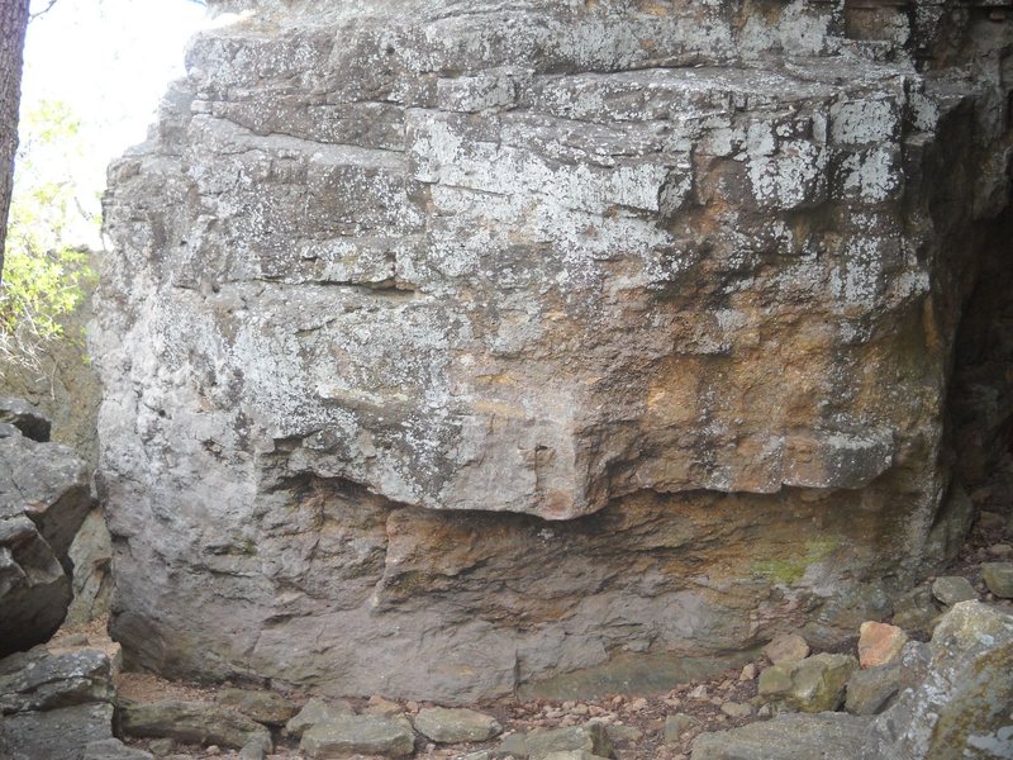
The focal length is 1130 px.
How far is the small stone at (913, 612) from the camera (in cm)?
571.7
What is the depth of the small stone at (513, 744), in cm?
532.0
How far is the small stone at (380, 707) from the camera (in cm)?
581.2
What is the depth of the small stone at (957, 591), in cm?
563.3
